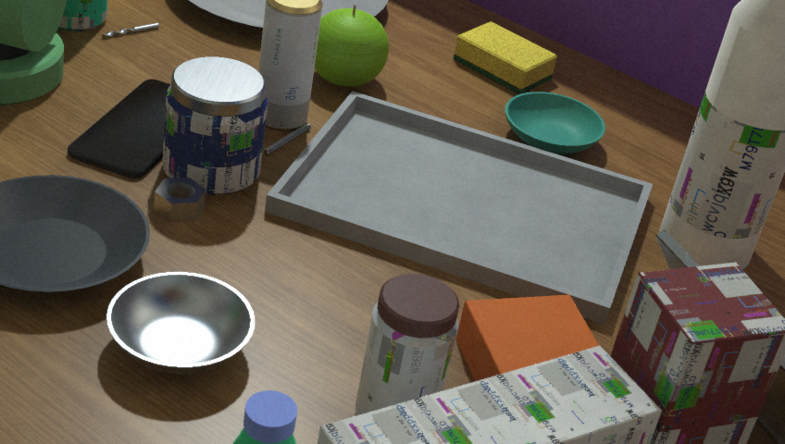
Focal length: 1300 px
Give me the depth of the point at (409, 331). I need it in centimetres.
89.0 centimeters
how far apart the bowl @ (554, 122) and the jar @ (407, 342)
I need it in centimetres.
52.9 centimeters
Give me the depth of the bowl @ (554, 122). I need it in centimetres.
136.4 centimeters
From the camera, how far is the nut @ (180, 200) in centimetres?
112.3 centimeters
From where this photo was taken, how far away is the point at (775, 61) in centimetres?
106.8 centimeters
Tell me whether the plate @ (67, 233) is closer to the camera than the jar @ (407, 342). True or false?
false
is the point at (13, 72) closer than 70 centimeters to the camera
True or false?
false
